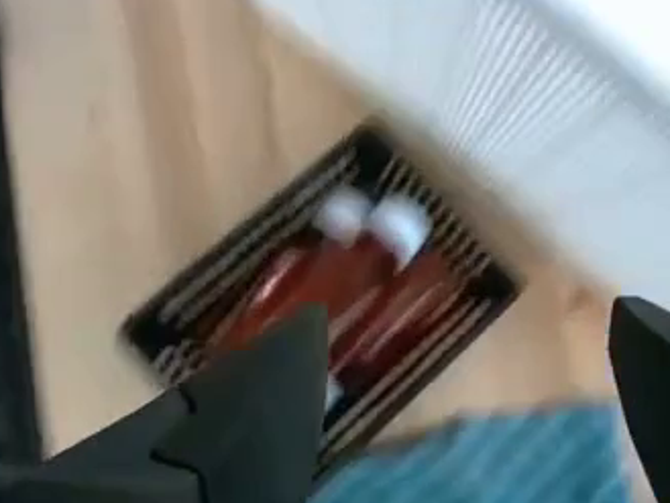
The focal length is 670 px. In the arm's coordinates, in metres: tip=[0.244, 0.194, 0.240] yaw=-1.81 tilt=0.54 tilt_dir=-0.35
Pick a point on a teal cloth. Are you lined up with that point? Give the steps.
Teal cloth: pixel (447, 493)
Where the gripper would land: (412, 345)
Gap right in the picture ≈ 0.018 m
Gap up in the picture ≈ -0.076 m
Picture right, in the arm's axes = (cos(yaw), sin(yaw)) = (cos(-1.81), sin(-1.81)) = (-0.237, -0.972)
Picture up, in the arm's axes = (-sin(yaw), cos(yaw)) = (0.972, -0.237)
Move = gap right × picture right + gap up × picture up = 0.018 × (-0.237, -0.972) + (-0.076) × (0.972, -0.237) = (-0.078, 0.001) m
New position = tip + move = (0.244, 0.194) + (-0.078, 0.001) = (0.166, 0.195) m
Length of the move = √((-0.078)² + 0.001²) = 0.078 m
Lined up (within 0.02 m)? 0.078 ≥ 0.02, so no
